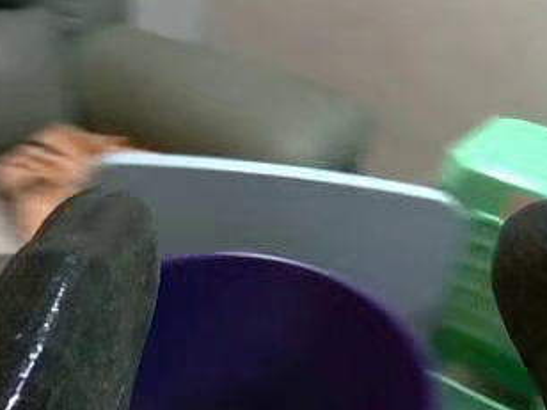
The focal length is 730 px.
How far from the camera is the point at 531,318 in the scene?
0.09 m

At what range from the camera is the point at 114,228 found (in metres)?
0.08

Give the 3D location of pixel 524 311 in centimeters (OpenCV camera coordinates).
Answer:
(3.3, 1.4, 9.5)

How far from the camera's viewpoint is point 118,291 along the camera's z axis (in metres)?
0.08

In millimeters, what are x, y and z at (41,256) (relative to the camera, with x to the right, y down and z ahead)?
(-24, 5, 75)

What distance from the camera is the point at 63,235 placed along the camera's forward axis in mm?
80

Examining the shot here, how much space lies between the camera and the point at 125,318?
84 millimetres

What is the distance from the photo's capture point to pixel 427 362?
53.4 centimetres

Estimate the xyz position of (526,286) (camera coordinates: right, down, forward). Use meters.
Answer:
(0.033, 0.011, 0.094)

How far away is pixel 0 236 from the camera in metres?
0.92

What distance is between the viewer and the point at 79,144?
1.06 metres

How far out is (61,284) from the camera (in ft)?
0.23
